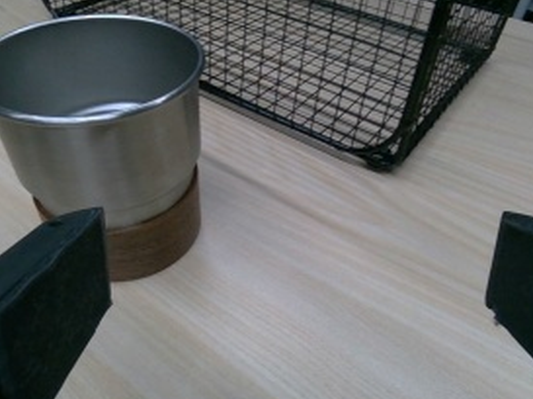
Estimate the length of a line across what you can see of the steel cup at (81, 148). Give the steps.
Actual size ≈ 6.6 cm
Edges: (4, 148), (200, 148)
Size in pixels = 200 − 4 = 196 px
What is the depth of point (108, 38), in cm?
18.2
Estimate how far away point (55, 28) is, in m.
0.172
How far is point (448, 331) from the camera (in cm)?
17.1
